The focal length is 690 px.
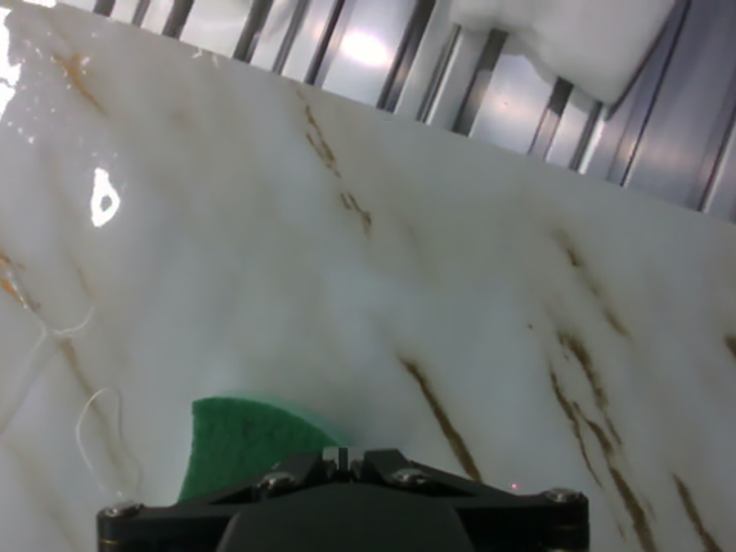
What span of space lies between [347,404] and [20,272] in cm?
18.4

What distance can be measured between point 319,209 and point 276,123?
50 millimetres

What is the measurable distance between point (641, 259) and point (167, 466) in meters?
0.26

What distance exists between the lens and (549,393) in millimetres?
341

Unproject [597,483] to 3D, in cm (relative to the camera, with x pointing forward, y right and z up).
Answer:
(33.8, 11.0, -10.0)

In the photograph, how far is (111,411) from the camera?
0.35 meters

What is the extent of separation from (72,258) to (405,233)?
173 millimetres

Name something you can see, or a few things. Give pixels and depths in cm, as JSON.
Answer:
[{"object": "sponge", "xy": [244, 445], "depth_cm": 31.8}]

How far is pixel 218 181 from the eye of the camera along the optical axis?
0.36 metres

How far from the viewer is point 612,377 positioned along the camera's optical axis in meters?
0.34

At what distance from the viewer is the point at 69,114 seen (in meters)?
0.36

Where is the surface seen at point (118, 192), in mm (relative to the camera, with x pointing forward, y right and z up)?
(359, -130, 44)

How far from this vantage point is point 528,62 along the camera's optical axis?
35.2cm

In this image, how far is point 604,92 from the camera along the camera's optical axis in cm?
33.5

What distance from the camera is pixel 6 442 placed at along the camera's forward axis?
356mm
